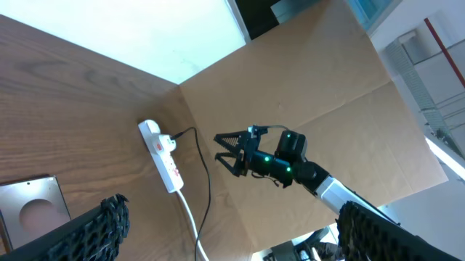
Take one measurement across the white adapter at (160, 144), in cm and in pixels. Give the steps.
Physical size ~ 20.5 cm
Edges: (149, 120), (181, 187)
Size in pixels = sqrt((181 - 149)**2 + (187 - 120)**2) = 74 px
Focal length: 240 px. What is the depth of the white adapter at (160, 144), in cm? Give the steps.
Depth = focal length * physical size / size in pixels = 240 * 20.5 / 74 = 66.5 cm
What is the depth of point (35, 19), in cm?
45.1
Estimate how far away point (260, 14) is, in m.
0.96
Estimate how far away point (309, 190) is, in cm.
52.9
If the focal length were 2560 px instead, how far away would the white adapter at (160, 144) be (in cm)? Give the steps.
Depth = focal length * physical size / size in pixels = 2560 * 20.5 / 74 = 709.2 cm
